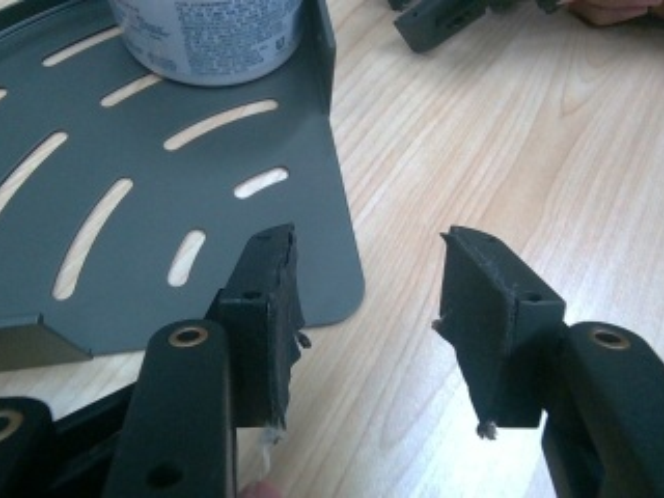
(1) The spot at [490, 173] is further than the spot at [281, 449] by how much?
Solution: 61 mm.
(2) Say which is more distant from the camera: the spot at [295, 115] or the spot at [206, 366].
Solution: The spot at [295, 115].
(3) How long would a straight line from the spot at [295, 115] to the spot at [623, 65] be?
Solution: 190 mm.
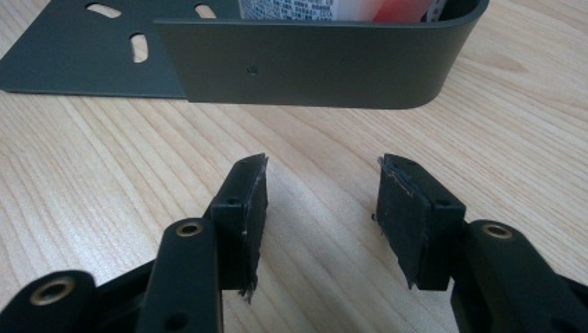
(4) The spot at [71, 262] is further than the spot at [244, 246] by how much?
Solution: 30 mm.
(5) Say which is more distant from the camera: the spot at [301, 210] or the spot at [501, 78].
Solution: The spot at [501, 78].
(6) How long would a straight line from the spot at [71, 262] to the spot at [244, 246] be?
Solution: 73 mm.
